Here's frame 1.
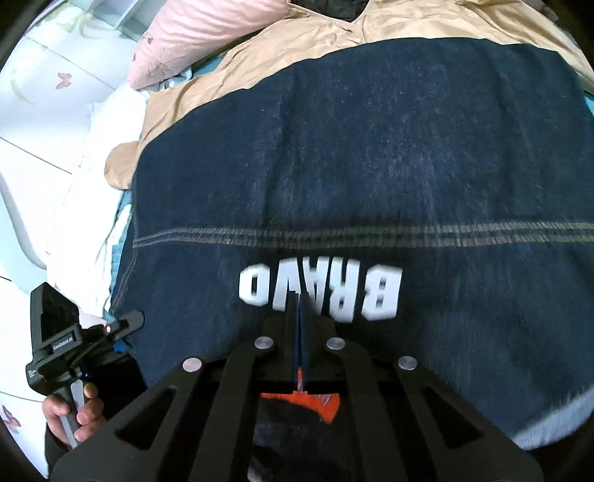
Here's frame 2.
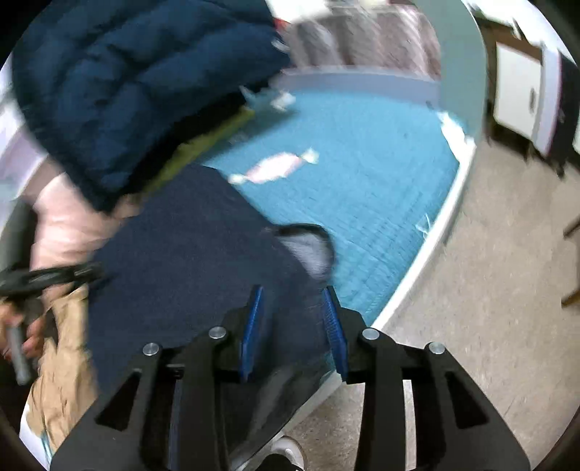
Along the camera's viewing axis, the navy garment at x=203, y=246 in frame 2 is 21.5 cm out.
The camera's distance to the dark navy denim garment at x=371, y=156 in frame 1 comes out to 11.9 cm.
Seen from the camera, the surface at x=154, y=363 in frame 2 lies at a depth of 5.7 cm.
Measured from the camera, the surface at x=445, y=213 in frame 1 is 9.7 cm away.
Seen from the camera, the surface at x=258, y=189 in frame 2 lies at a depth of 37.7 cm.
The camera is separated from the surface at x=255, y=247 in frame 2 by 20.4 cm.
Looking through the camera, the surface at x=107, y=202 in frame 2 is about 35.3 cm away.
